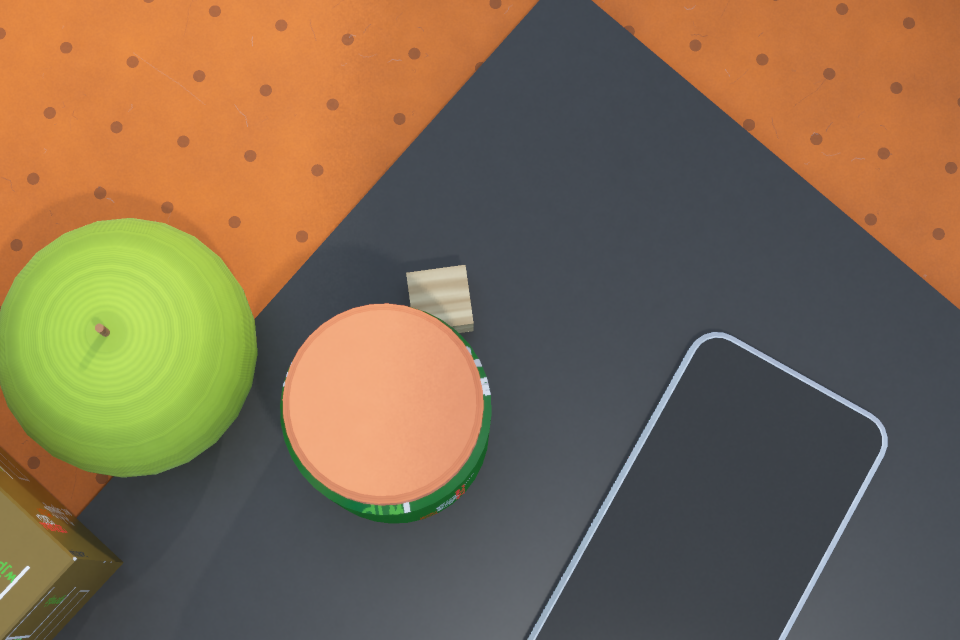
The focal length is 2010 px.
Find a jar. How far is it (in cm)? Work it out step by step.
Position in the image: (387, 412)
Edges: (372, 520), (398, 305)
Size in pixels = √((398 - 372)² + (520 - 305)²) = 217 px
Physical size ≈ 6.4 cm
Distance = focal length · physical size / size in pixels = 2010 · 6.4 / 217 = 59.3 cm
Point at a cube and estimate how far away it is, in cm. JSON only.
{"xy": [443, 295], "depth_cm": 63.8}
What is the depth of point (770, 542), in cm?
63.9
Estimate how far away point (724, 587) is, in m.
0.637
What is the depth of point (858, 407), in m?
0.646
